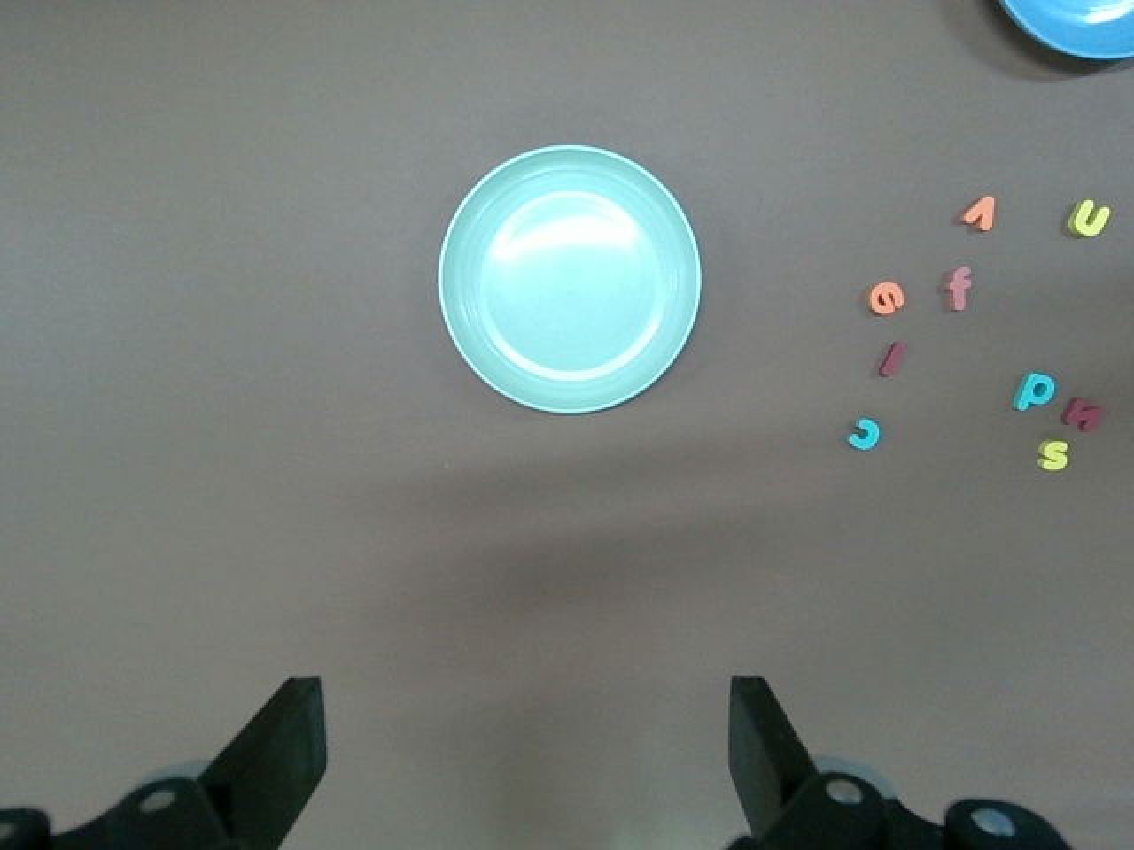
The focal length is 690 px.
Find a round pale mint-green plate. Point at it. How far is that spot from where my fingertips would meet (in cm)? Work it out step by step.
Where the fingertips would meet: pixel (529, 692), depth ≈ 16.4 cm
Round pale mint-green plate: pixel (569, 252), depth ≈ 53.0 cm
Ahead = object depth - fingertip depth = 53.0 - 16.4 = 36.6 cm
Right of the fingertips ≈ 0.8 cm
Down from the fingertips ≈ -20.2 cm
Distance = √(ahead² + right² + down²) = √(36.6² + 0.8² + (-20.2)²) = 41.8 cm
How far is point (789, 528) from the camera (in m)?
0.577
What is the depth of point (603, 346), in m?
0.542
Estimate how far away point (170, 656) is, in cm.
60.0
